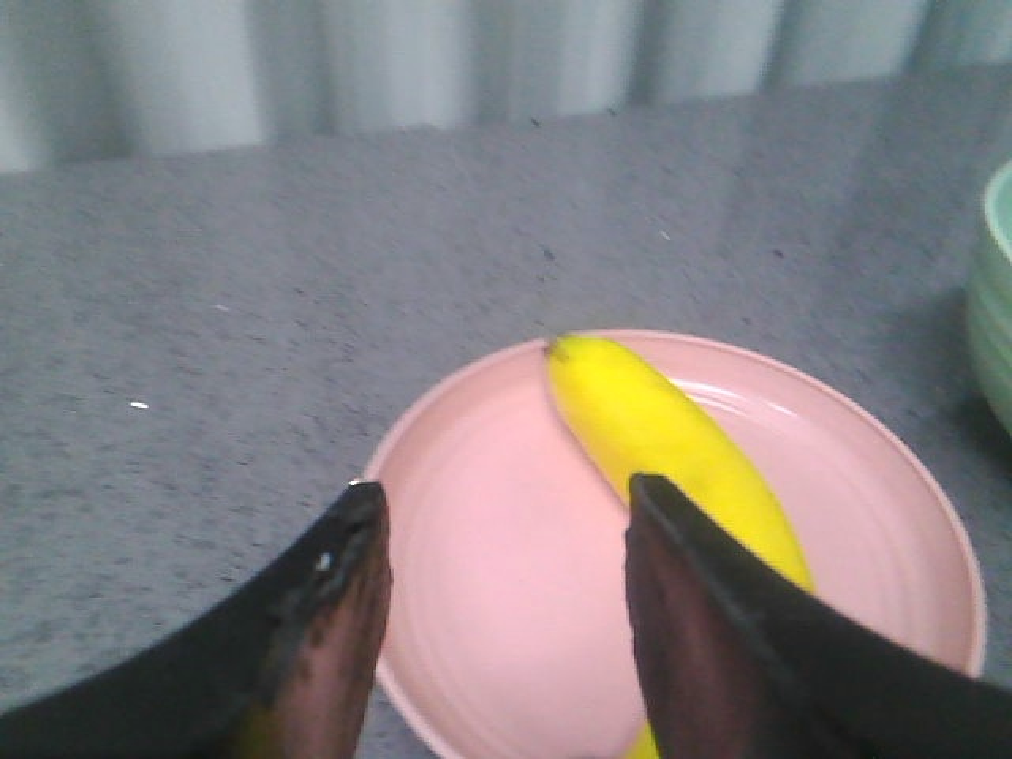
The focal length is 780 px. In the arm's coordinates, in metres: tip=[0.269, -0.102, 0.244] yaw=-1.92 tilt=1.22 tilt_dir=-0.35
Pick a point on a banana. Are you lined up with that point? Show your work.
Banana: at (664, 445)
Where the gripper would land, going straight down: below the picture
Error right in the picture ~ 0.060 m
Error up in the picture ~ 0.111 m
Picture right, in the arm's axes = (cos(yaw), sin(yaw)) = (cos(-1.92), sin(-1.92)) = (-0.342, -0.940)
Picture up, in the arm's axes = (-sin(yaw), cos(yaw)) = (0.940, -0.342)
Move = error right * picture right + error up * picture up = 0.060 * (-0.342, -0.940) + 0.111 * (0.940, -0.342) = (0.084, -0.094) m
Goal = tip + move = (0.269, -0.102) + (0.084, -0.094) = (0.353, -0.196) m
Length of the move = sqrt(0.084**2 + (-0.094)**2) = 0.126 m
Lined up (within 0.02 m)? 0.126 >= 0.02, so no
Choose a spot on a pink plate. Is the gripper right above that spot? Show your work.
Pink plate: at (506, 634)
Where the gripper would land, going straight down: below the picture
Error right in the picture ~ 0.009 m
Error up in the picture ~ 0.063 m
Picture right, in the arm's axes = (cos(yaw), sin(yaw)) = (cos(-1.92), sin(-1.92)) = (-0.342, -0.940)
Picture up, in the arm's axes = (-sin(yaw), cos(yaw)) = (0.940, -0.342)
Move = error right * picture right + error up * picture up = 0.009 * (-0.342, -0.940) + 0.063 * (0.940, -0.342) = (0.056, -0.030) m
Goal = tip + move = (0.269, -0.102) + (0.056, -0.030) = (0.325, -0.132) m
Length of the move = sqrt(0.056**2 + (-0.030)**2) = 0.064 m
Lined up (within 0.02 m)? 0.064 >= 0.02, so no
